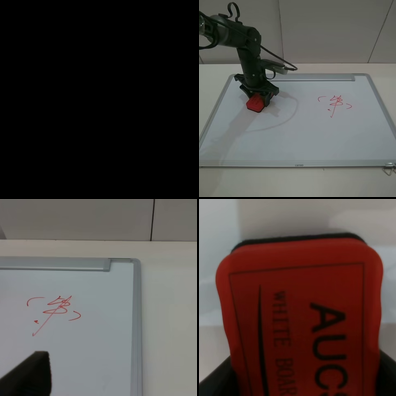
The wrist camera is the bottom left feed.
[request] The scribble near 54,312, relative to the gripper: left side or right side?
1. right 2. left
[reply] 2
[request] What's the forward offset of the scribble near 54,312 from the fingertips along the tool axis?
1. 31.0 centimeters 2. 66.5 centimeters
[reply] 1
